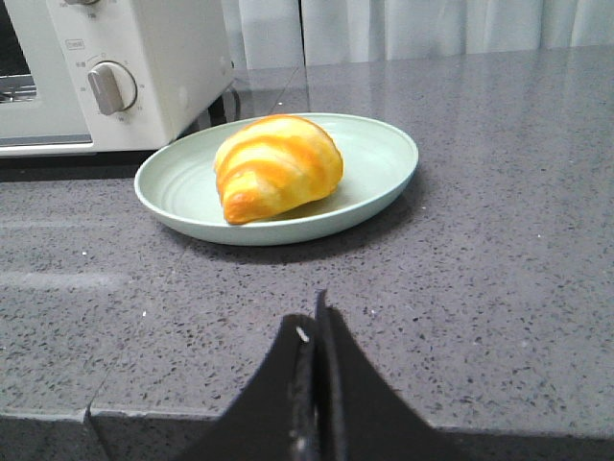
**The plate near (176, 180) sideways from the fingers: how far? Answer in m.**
Left 0.102 m.

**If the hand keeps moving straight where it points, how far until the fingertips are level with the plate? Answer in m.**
0.248 m.

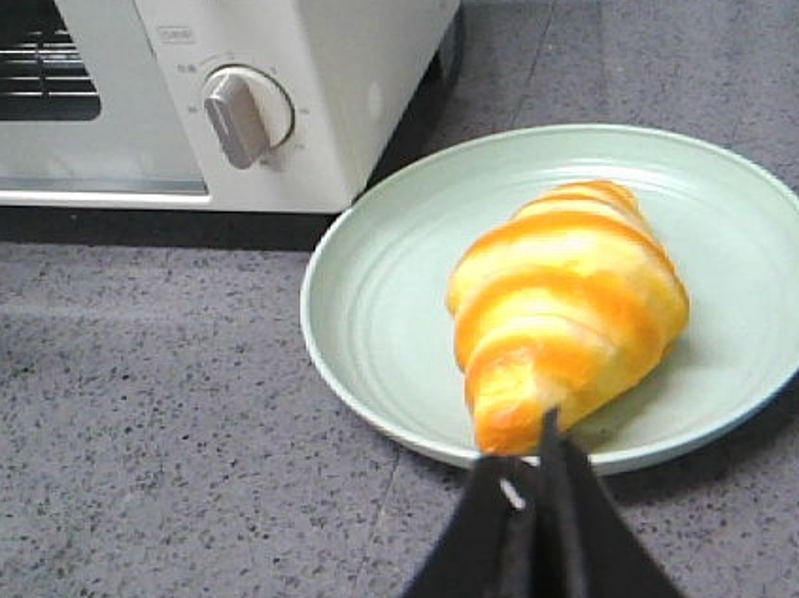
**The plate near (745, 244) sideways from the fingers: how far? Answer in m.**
Right 0.087 m.

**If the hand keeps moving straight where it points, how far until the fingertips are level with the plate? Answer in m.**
0.256 m.

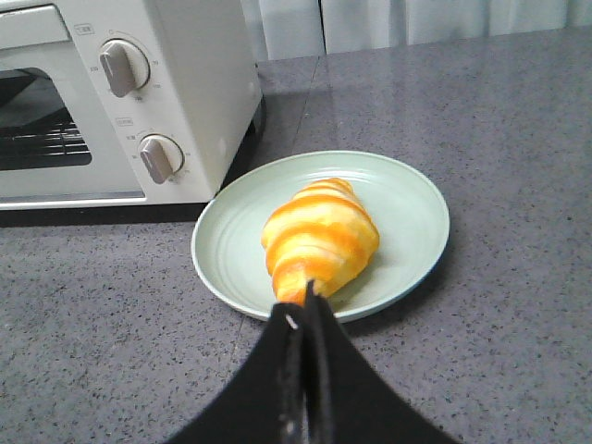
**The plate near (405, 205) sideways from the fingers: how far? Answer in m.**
Right 0.087 m.

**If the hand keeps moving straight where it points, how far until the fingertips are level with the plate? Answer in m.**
0.254 m.

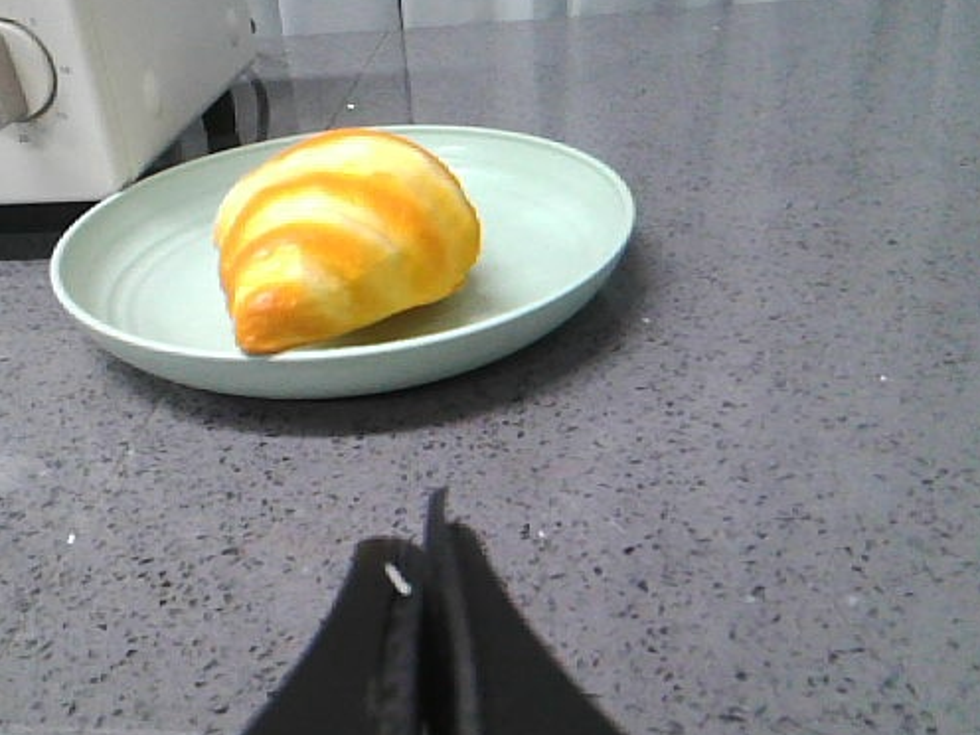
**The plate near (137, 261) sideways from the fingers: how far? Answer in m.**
Left 0.102 m.

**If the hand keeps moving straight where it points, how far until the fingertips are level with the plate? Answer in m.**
0.249 m.

